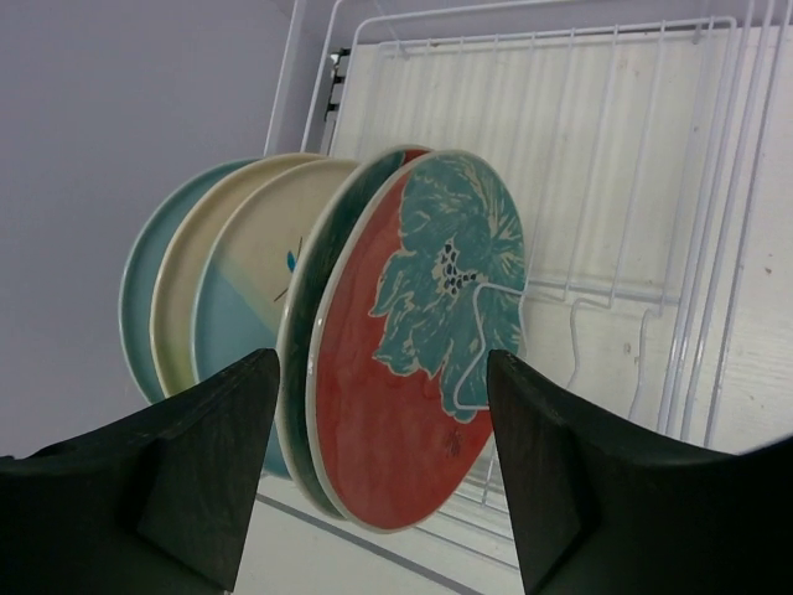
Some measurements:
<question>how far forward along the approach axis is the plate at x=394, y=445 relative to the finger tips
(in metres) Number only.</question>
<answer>0.025</answer>
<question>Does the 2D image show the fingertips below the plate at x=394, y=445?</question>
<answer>no</answer>
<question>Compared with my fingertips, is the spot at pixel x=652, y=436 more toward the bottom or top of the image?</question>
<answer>bottom</answer>
